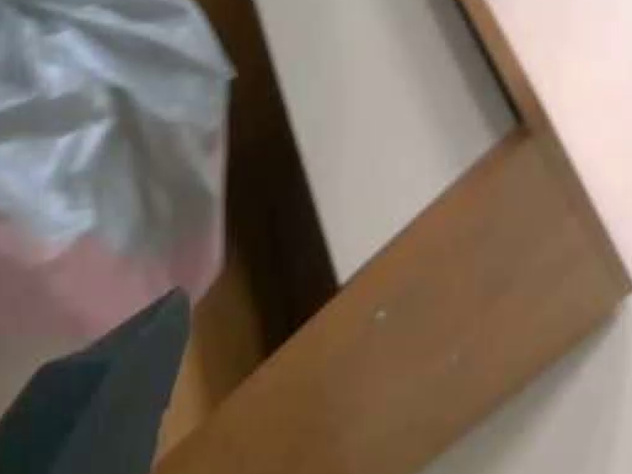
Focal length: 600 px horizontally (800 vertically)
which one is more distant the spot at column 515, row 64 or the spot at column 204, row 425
the spot at column 204, row 425

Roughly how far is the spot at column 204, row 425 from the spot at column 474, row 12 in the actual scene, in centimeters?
29.7 centimetres

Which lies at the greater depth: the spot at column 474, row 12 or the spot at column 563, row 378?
the spot at column 563, row 378

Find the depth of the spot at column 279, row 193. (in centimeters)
89.1 centimetres

